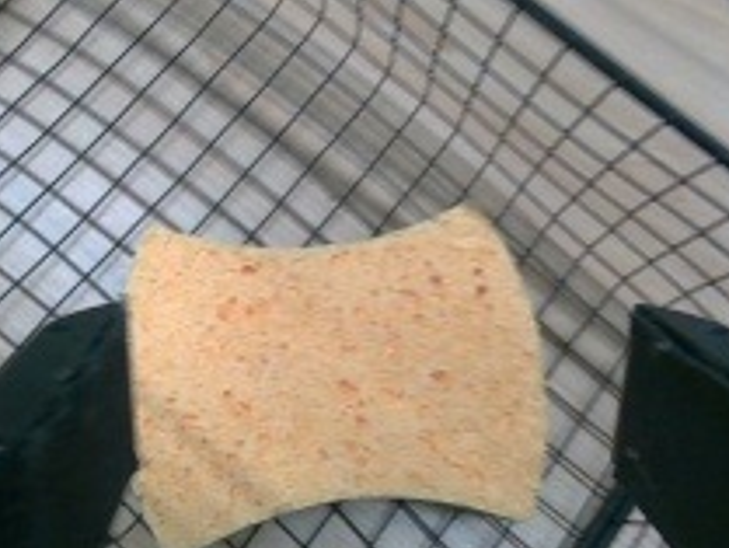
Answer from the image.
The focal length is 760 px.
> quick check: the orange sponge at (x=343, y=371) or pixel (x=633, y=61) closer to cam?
the orange sponge at (x=343, y=371)
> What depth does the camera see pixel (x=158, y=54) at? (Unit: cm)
22.4 centimeters
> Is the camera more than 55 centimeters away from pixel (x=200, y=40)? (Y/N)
N
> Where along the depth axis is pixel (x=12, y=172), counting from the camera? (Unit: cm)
20.7 centimeters
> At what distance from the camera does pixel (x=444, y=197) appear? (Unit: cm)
22.4 centimeters
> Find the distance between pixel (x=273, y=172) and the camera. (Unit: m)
0.218 meters
